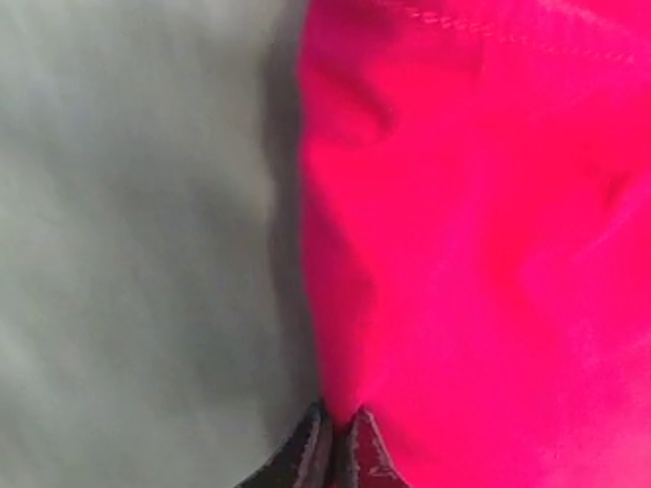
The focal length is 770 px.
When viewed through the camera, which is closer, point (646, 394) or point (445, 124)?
point (445, 124)

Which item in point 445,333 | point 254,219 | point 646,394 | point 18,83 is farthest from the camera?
point 646,394

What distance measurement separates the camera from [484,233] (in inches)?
6.67

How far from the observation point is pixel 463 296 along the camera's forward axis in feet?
0.560

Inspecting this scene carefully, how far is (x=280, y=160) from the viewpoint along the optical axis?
145 millimetres

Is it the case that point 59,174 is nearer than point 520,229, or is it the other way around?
point 59,174

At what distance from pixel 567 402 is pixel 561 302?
30 millimetres

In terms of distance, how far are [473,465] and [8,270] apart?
0.116 meters

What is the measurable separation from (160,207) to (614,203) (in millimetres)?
104

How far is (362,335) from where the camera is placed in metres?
0.159

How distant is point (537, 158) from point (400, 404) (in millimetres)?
63

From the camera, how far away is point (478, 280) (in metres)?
0.172

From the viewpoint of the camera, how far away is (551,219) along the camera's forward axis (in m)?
0.175

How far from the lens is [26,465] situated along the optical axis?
0.455 ft

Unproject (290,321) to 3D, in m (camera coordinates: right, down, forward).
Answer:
(-0.007, 0.016, 0.155)

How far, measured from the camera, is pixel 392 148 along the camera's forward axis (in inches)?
6.08

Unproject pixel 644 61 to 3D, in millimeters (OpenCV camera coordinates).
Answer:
(70, -40, 170)

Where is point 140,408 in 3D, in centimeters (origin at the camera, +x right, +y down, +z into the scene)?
(-3.5, 3.1, 14.5)

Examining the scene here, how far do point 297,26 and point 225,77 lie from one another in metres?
0.016

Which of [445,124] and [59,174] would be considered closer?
[59,174]

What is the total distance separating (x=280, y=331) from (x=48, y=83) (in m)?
0.062

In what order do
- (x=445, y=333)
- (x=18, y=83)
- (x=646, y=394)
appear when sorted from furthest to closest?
(x=646, y=394)
(x=445, y=333)
(x=18, y=83)

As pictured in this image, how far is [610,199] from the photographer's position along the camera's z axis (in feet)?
0.582
